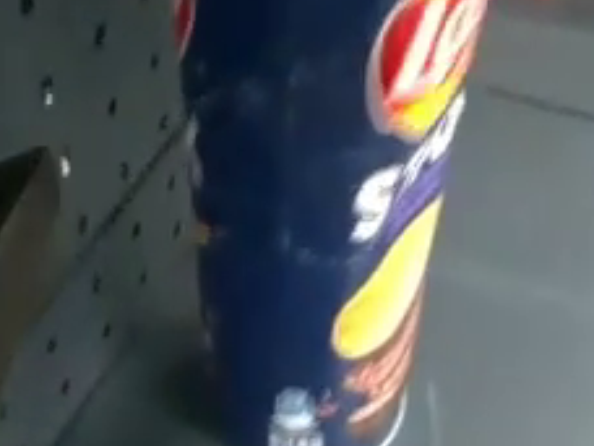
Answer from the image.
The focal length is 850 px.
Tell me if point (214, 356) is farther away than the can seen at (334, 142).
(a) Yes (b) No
(a) Yes
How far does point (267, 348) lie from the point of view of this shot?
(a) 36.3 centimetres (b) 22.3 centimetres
(b) 22.3 centimetres
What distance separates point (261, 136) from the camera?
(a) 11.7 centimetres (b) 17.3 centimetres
(b) 17.3 centimetres
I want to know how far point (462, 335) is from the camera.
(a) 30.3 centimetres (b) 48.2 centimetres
(a) 30.3 centimetres
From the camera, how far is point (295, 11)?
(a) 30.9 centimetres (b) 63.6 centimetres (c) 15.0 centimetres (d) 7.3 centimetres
(c) 15.0 centimetres
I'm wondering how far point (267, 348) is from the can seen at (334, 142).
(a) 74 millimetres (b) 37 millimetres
(a) 74 millimetres
